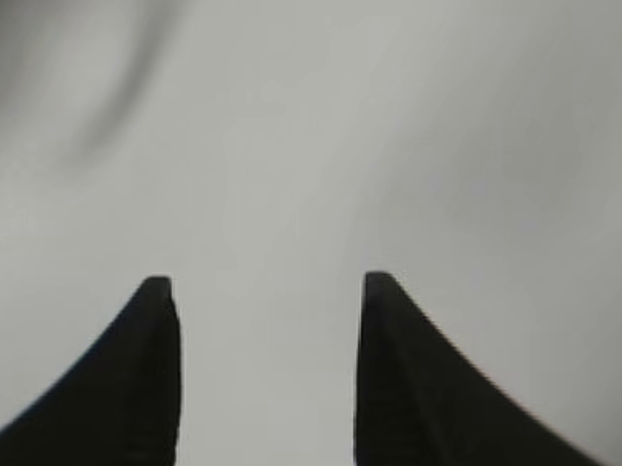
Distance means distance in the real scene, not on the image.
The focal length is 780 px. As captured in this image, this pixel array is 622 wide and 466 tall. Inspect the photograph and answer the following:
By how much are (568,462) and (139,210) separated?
0.291 meters

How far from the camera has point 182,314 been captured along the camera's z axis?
14.05 inches

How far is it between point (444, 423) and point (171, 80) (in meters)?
0.281

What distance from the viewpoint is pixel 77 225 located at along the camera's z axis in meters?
0.346

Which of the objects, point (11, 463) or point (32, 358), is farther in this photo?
point (32, 358)

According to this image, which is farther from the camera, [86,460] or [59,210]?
[59,210]

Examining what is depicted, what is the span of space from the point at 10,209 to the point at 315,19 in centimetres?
16.0

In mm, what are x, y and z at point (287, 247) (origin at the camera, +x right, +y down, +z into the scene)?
(-11, 6, 355)

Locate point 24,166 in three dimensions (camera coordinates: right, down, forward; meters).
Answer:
(-0.127, -0.029, 0.340)

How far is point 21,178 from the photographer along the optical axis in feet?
1.118

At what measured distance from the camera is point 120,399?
0.083 m

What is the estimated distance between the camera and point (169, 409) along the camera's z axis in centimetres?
10.9

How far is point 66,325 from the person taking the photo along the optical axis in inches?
13.92

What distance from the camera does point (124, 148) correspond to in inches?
13.46

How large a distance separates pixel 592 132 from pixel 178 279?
19.7cm

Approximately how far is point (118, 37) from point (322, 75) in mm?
91

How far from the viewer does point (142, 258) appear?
13.82 inches

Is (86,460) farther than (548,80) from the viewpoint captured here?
No

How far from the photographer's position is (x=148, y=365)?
0.092m

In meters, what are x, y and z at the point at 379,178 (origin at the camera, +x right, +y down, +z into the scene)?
(0.031, -0.024, 0.352)

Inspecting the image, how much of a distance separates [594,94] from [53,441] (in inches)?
12.78
